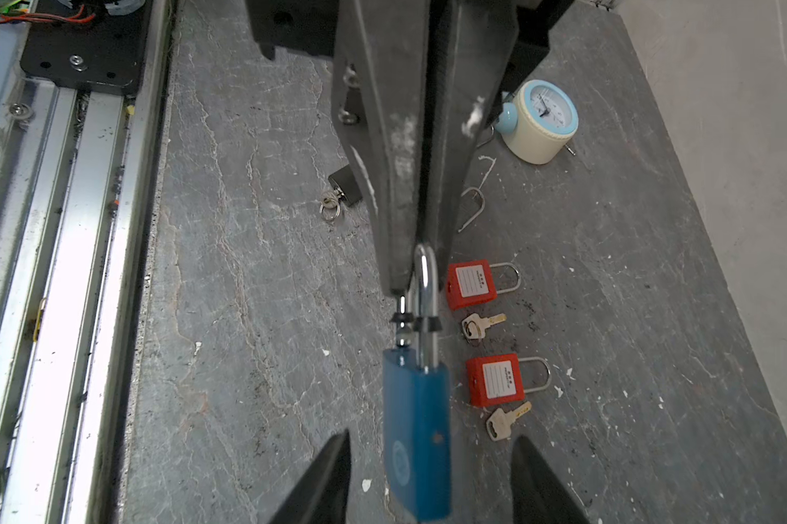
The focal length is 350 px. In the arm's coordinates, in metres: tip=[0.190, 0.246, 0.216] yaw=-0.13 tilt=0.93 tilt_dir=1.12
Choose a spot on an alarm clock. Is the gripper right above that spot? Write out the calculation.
Alarm clock: pixel (538, 118)
Spot straight below the gripper: (427, 450)
Gap right in the picture ≈ 0.201 m
Gap up in the picture ≈ 0.294 m
Picture right, in the arm's axes = (cos(yaw), sin(yaw)) = (cos(-0.13), sin(-0.13)) = (0.992, -0.130)
Picture up, in the arm's axes = (-sin(yaw), cos(yaw)) = (0.130, 0.992)
Move = gap right * picture right + gap up * picture up = 0.201 * (0.992, -0.130) + 0.294 * (0.130, 0.992) = (0.238, 0.266) m
Target = tip + move = (0.190, 0.246) + (0.238, 0.266) = (0.428, 0.512) m
Length of the move = sqrt(0.238^2 + 0.266^2) = 0.357 m
Lined up (within 0.02 m)? 0.357 >= 0.02, so no
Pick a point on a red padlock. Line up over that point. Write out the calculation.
Red padlock: pixel (493, 373)
Spot straight below the gripper: (427, 450)
Gap right in the picture ≈ 0.141 m
Gap up in the picture ≈ 0.036 m
Picture right, in the arm's axes = (cos(yaw), sin(yaw)) = (cos(-0.13), sin(-0.13)) = (0.992, -0.130)
Picture up, in the arm's axes = (-sin(yaw), cos(yaw)) = (0.130, 0.992)
Move = gap right * picture right + gap up * picture up = 0.141 * (0.992, -0.130) + 0.036 * (0.130, 0.992) = (0.145, 0.017) m
Target = tip + move = (0.190, 0.246) + (0.145, 0.017) = (0.335, 0.263) m
Length of the move = sqrt(0.145^2 + 0.017^2) = 0.146 m
Already lined up (within 0.02 m)? 0.146 >= 0.02, so no
